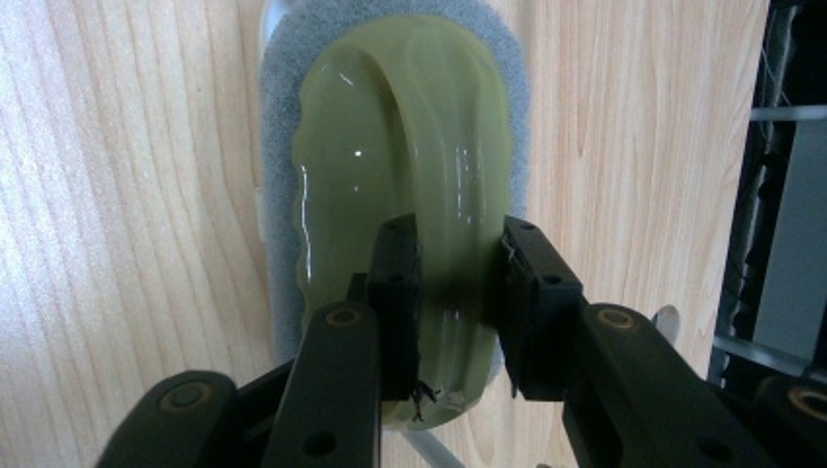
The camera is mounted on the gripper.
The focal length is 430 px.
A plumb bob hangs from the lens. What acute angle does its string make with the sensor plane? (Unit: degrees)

56

